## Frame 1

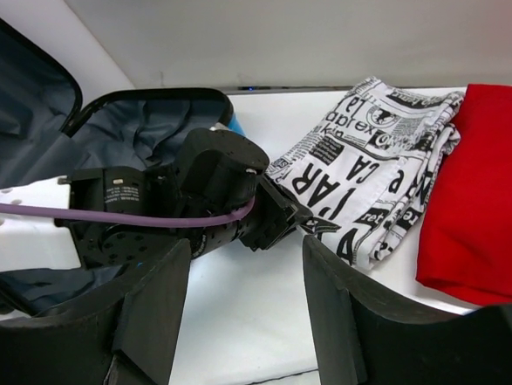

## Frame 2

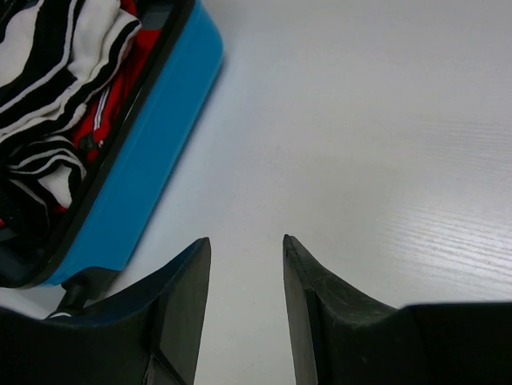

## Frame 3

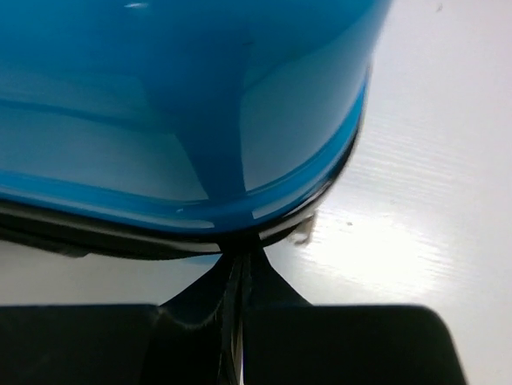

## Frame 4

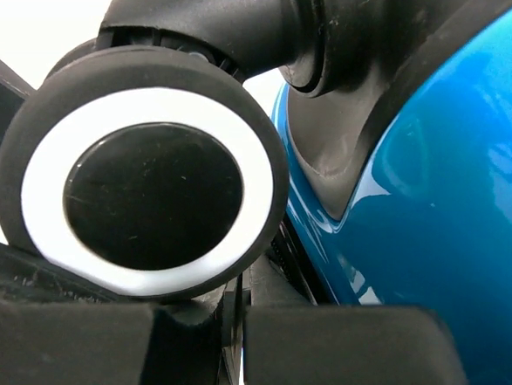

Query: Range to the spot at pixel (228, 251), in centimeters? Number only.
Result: 7.4
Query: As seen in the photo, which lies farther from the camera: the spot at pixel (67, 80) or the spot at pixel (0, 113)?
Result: spot at pixel (0, 113)
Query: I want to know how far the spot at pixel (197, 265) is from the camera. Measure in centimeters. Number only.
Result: 7.4
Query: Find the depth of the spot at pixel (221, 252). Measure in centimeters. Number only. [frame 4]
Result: 7.4
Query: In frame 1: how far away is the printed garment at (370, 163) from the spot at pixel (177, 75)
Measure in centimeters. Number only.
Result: 56.0
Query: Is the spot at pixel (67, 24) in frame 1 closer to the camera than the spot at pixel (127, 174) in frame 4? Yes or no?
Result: No
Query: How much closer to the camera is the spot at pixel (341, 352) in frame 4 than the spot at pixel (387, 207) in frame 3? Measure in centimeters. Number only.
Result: 22.3
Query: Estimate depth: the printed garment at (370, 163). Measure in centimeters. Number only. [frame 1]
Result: 46.3
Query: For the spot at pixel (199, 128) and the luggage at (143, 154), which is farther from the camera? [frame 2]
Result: spot at pixel (199, 128)
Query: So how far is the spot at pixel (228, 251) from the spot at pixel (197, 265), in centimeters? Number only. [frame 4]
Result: 0.7
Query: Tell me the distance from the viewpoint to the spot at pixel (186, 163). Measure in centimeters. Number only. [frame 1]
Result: 27.8
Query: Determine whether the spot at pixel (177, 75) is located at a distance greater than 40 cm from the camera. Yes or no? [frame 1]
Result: Yes
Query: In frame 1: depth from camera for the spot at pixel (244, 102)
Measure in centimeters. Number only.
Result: 73.7
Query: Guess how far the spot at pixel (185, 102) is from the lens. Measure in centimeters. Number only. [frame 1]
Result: 62.0
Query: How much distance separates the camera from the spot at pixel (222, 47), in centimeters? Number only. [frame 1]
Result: 70.7
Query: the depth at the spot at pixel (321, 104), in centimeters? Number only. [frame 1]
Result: 63.6
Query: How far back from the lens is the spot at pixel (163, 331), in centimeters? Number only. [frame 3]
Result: 3.7
